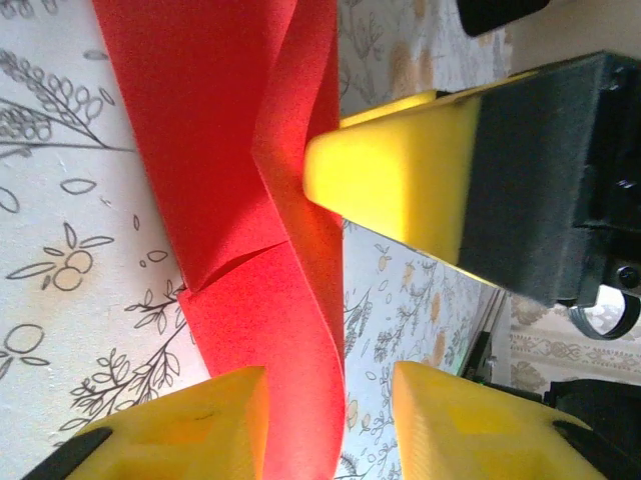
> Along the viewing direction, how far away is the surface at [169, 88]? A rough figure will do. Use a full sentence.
From the look of it, the surface at [169, 88] is 9 centimeters from the camera.
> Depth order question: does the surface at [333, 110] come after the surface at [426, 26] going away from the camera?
No.
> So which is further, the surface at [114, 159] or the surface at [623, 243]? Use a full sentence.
Between the surface at [114, 159] and the surface at [623, 243], the one lying at greater depth is the surface at [623, 243].
